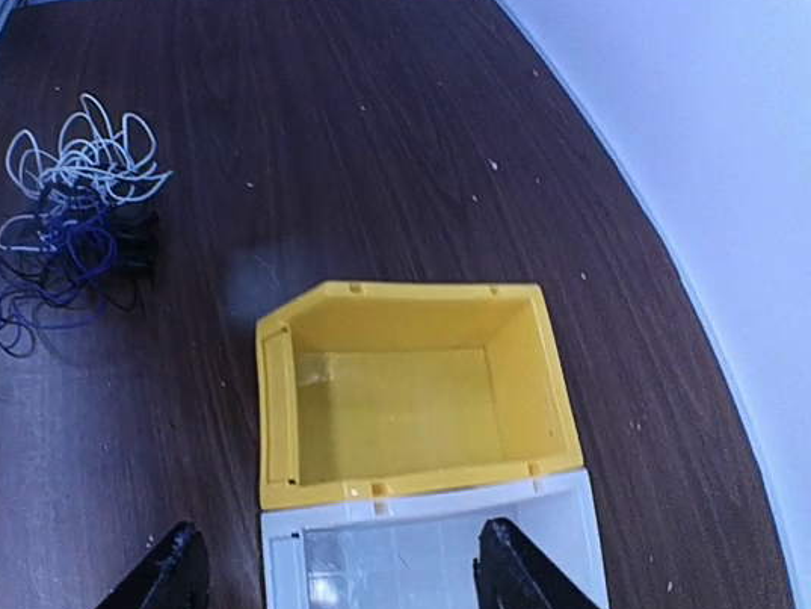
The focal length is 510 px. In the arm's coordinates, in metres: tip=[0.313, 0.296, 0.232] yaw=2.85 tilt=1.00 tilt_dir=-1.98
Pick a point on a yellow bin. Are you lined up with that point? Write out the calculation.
Yellow bin: pixel (403, 389)
Going straight down, the gripper lands at: (282, 564)
Gap right in the picture ≈ 0.083 m
Gap up in the picture ≈ 0.120 m
Picture right, in the arm's axes = (cos(yaw), sin(yaw)) = (cos(2.85), sin(2.85)) = (-0.958, 0.287)
Picture up, in the arm's axes = (-sin(yaw), cos(yaw)) = (-0.287, -0.958)
Move = gap right · picture right + gap up · picture up = 0.083 · (-0.958, 0.287) + 0.120 · (-0.287, -0.958) = (-0.114, -0.091) m
Target = tip + move = (0.313, 0.296) + (-0.114, -0.091) = (0.199, 0.205) m
Length of the move = √((-0.114)² + (-0.091)²) = 0.146 m
Lined up (within 0.02 m)? 0.146 ≥ 0.02, so no
